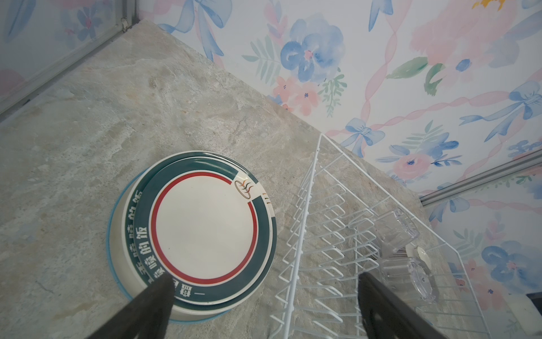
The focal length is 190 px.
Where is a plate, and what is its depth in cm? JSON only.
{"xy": [204, 231], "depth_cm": 26.1}
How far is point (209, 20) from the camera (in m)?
0.435
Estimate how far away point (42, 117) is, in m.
0.236
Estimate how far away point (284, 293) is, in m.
0.298
